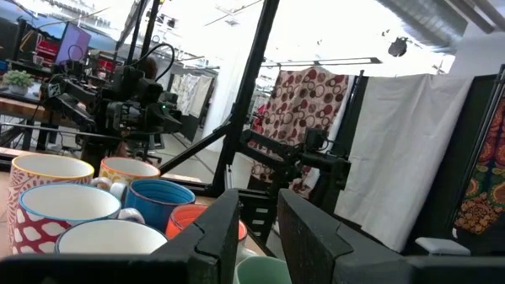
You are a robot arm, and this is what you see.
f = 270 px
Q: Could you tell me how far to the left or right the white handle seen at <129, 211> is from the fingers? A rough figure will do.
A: left 13 cm
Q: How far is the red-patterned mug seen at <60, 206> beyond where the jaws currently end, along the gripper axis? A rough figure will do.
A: 12 cm
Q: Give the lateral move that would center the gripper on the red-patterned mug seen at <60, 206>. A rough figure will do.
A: left 17 cm
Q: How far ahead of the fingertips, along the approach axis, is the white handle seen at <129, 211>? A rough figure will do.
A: 16 cm
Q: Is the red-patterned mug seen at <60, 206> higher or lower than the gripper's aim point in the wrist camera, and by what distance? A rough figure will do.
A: down 8 cm
